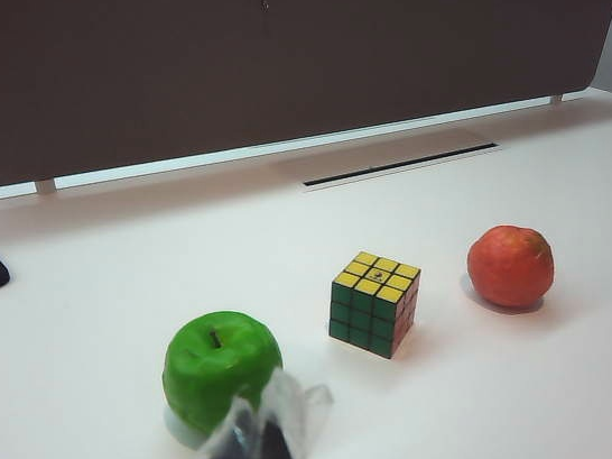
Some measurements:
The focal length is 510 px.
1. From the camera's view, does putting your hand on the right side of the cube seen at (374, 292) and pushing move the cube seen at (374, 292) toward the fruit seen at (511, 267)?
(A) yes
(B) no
(B)
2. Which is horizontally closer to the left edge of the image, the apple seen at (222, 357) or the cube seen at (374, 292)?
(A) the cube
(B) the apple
(B)
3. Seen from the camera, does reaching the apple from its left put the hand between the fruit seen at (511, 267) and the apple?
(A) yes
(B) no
(B)
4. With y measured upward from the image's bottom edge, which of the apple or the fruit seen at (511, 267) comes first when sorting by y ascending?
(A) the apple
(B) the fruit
(A)
